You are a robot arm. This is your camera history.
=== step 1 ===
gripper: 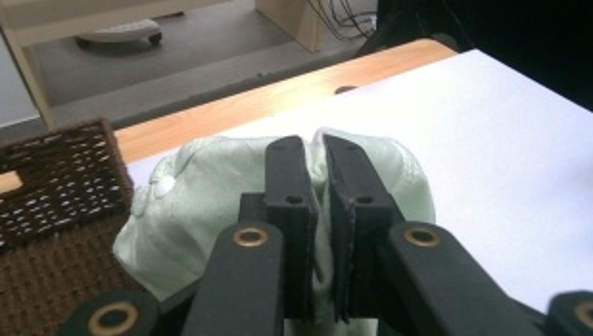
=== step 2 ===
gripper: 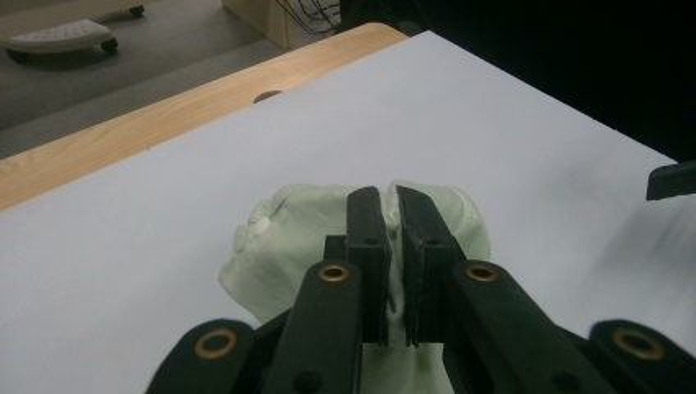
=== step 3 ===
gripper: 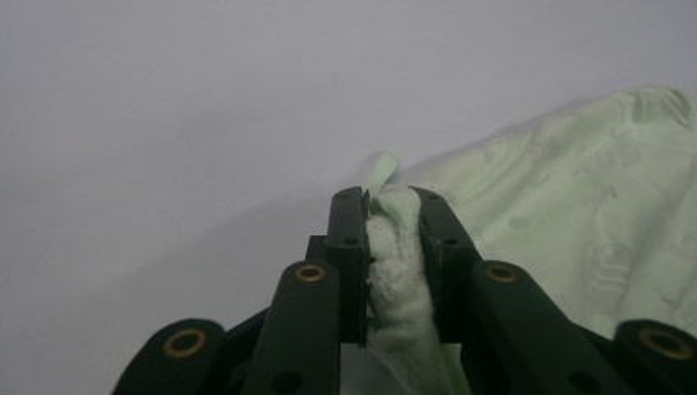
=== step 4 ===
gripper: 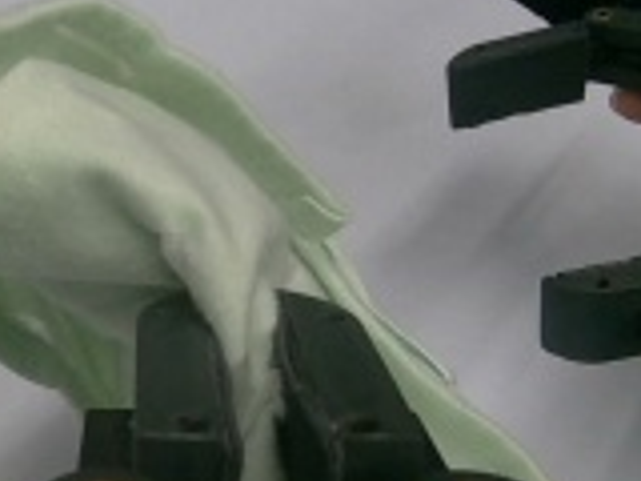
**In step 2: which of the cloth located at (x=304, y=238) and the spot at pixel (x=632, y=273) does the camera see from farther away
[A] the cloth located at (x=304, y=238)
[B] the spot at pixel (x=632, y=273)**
B

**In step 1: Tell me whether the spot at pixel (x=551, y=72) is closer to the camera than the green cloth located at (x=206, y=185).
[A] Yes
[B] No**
B

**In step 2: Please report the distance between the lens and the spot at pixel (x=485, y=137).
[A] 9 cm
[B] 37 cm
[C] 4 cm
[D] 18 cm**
B

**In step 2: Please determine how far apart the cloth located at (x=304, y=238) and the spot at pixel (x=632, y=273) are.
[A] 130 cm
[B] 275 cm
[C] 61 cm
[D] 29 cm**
D

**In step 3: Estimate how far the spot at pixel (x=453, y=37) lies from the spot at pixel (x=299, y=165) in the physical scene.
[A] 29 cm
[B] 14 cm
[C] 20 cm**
B

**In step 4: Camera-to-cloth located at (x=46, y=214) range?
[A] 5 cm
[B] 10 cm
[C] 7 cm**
B

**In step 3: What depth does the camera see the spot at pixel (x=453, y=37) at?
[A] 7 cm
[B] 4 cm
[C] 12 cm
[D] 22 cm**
D

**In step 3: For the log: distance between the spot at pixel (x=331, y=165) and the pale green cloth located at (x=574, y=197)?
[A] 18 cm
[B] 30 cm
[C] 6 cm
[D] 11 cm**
D

